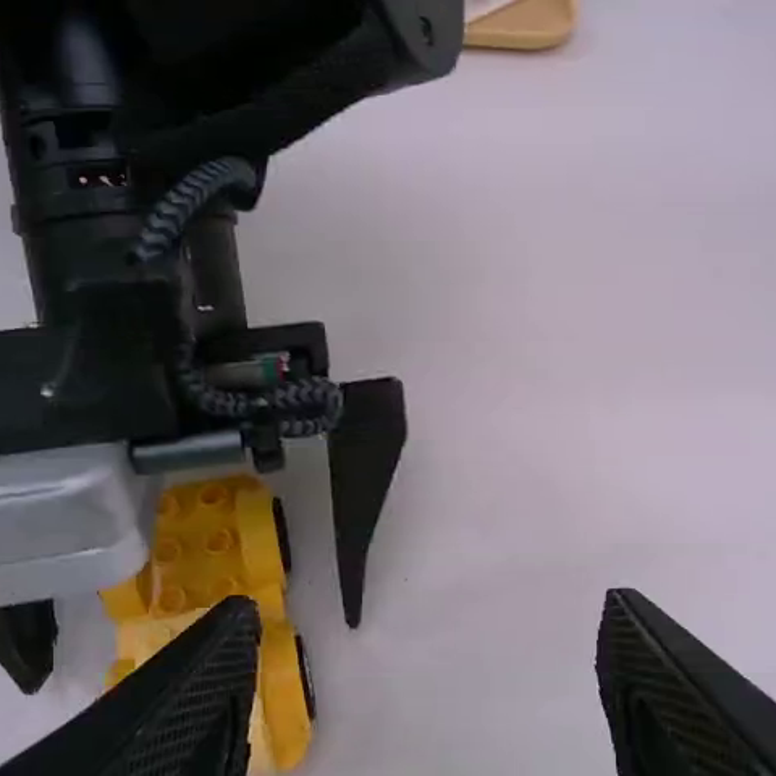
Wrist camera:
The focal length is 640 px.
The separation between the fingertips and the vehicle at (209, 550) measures 5.2 in.
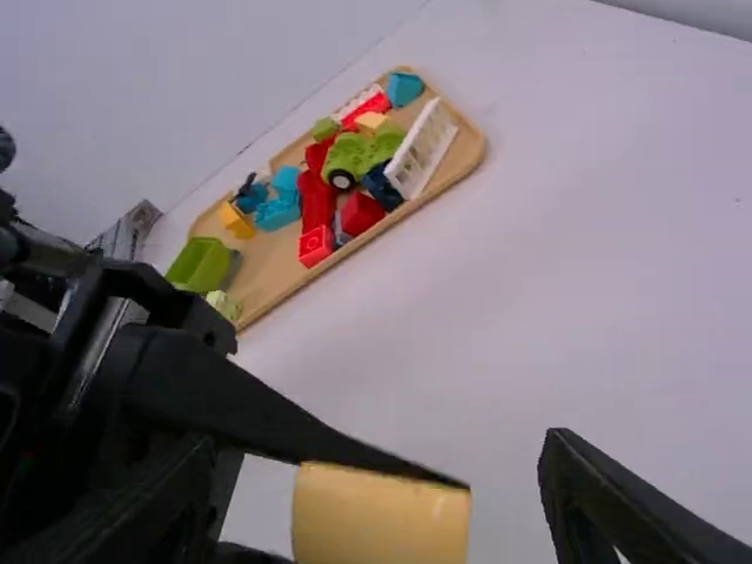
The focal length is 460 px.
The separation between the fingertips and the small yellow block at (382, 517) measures 0.5 in.
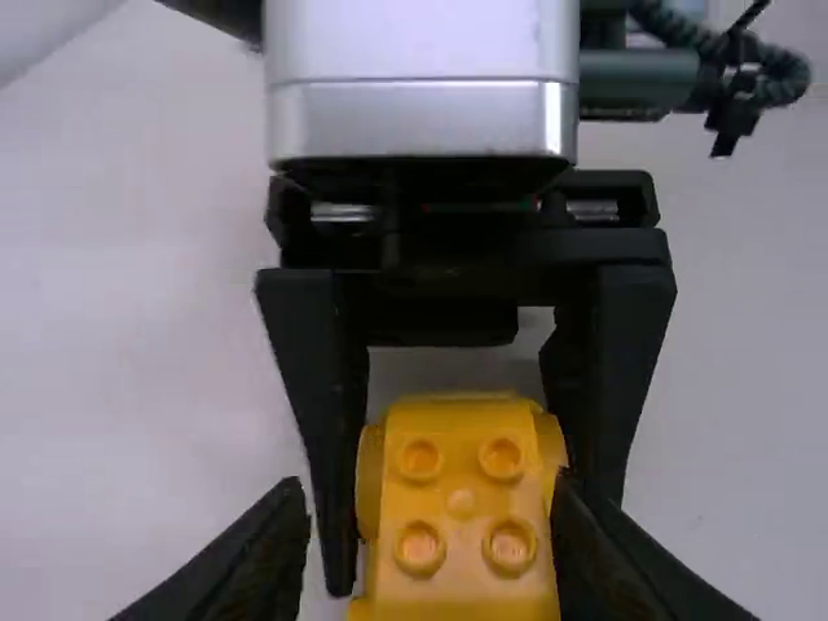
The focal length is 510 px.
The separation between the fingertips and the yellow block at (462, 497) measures 0.5 in.
